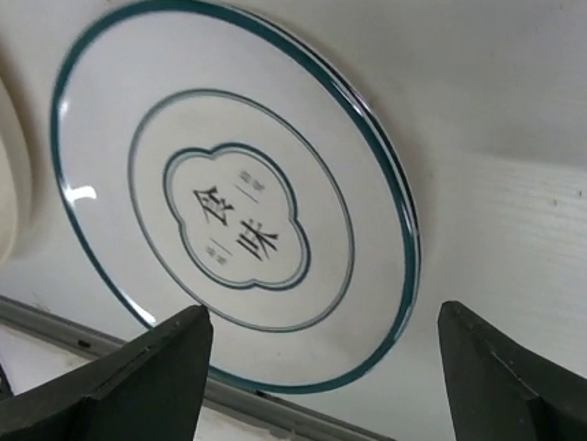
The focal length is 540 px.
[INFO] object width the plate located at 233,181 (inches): 7
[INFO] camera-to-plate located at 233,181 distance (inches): 9
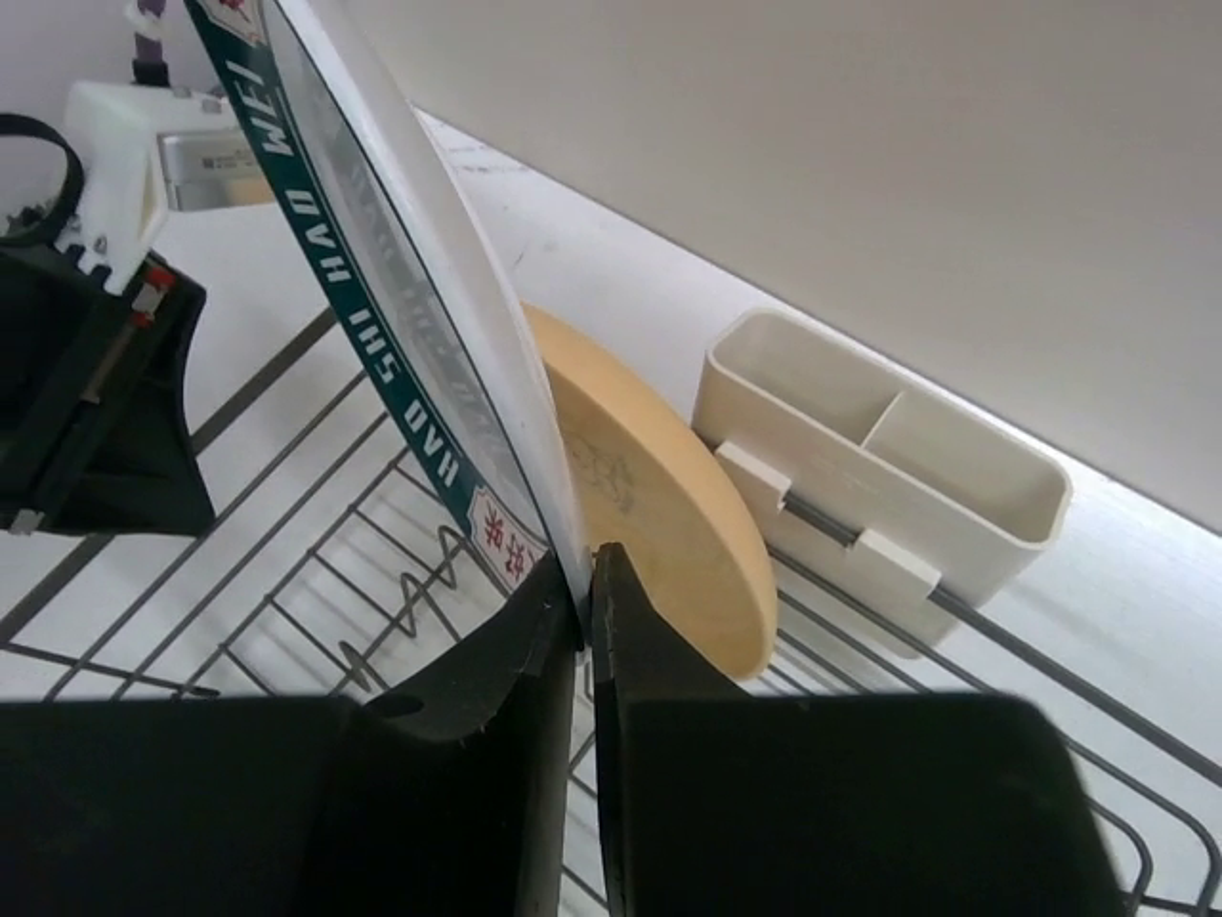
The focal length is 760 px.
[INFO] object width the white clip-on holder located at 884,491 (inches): 5
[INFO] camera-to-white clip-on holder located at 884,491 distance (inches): 10
